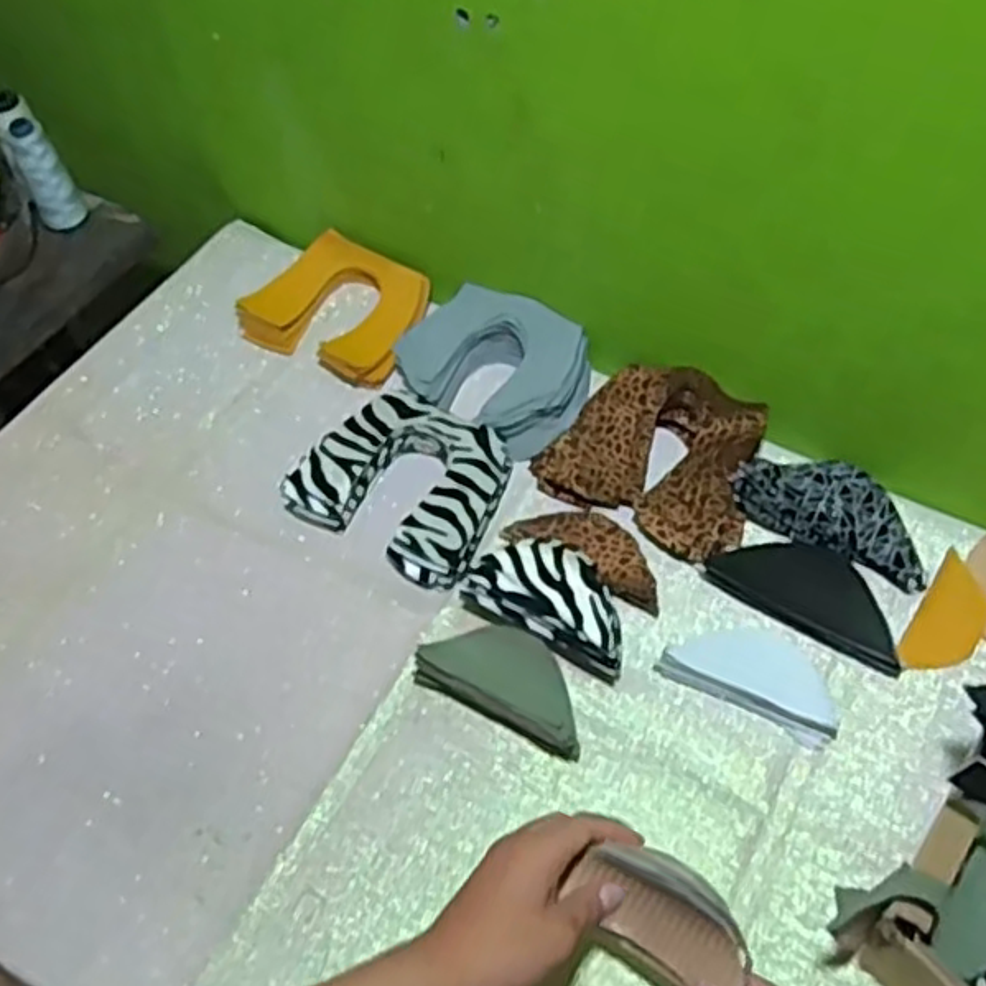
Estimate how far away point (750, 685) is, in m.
0.644
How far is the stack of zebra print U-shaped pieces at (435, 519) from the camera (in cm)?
76.6
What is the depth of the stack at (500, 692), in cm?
65.9
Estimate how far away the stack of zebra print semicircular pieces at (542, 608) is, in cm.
68.1
